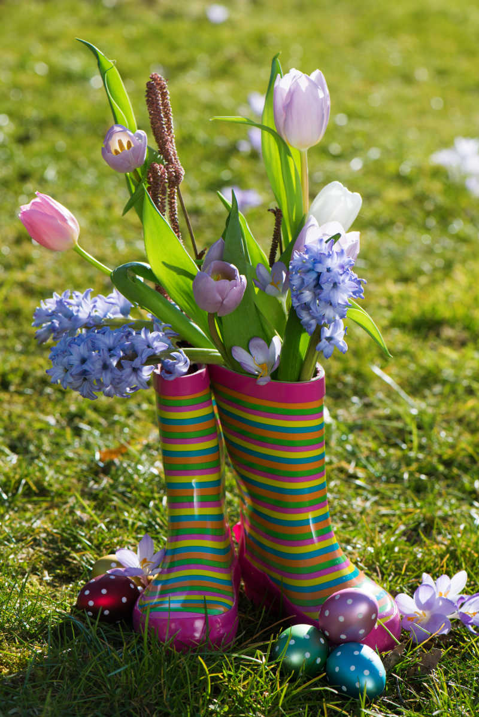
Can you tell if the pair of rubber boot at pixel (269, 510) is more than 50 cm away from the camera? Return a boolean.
true
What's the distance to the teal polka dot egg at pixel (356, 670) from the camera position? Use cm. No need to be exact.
84
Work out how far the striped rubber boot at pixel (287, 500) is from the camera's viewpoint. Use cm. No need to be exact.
88
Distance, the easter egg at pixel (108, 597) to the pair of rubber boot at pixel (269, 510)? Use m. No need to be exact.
0.15
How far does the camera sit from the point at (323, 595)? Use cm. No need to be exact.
89
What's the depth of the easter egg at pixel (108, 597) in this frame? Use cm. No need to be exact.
91
